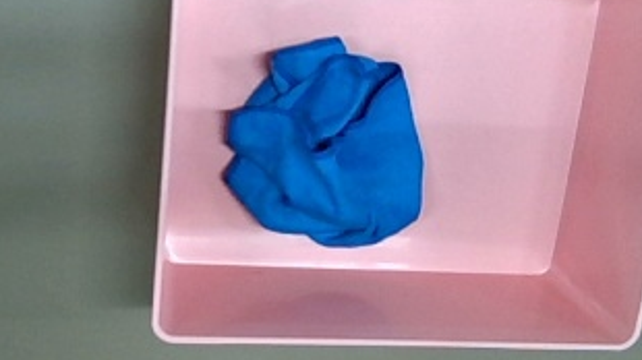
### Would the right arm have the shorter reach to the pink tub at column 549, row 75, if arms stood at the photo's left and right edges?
yes

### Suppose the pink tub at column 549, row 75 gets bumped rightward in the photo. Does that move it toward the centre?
no

